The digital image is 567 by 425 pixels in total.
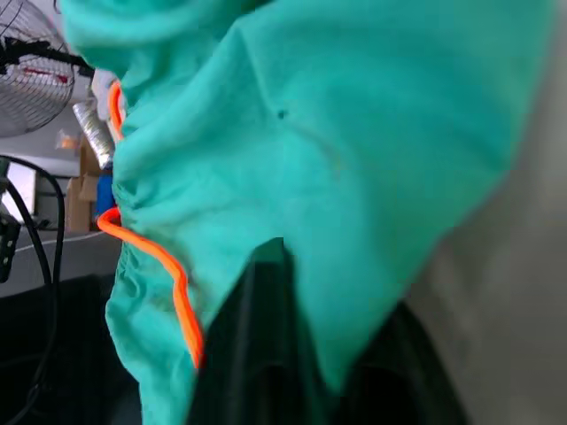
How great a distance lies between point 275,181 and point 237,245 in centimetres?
2.9

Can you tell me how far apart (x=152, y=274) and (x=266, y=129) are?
9.1 centimetres

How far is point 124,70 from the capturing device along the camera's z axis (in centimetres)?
13.4

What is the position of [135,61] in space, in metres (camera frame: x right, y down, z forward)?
(-0.054, -0.054, 0.126)

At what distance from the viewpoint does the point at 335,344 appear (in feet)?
0.209

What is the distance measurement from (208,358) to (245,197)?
0.167 ft

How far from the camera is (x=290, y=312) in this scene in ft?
0.211

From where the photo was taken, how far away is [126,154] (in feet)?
0.421

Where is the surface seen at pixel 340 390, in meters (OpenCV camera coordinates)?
(0.010, 0.032, 0.061)

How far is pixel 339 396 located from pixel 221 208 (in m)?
0.069

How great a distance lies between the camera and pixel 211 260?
12.0 centimetres

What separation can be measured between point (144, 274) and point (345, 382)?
0.116 metres

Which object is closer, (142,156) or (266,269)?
(266,269)

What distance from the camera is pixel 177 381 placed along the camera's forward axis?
124 mm

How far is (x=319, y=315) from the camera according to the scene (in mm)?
67

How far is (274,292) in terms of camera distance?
0.218 ft

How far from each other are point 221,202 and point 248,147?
0.023 m

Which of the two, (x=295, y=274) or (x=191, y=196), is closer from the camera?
(x=295, y=274)

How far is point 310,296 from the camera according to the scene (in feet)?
0.226

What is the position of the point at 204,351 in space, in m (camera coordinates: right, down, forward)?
(-0.015, 0.027, 0.066)

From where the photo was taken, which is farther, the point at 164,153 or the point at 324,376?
the point at 164,153
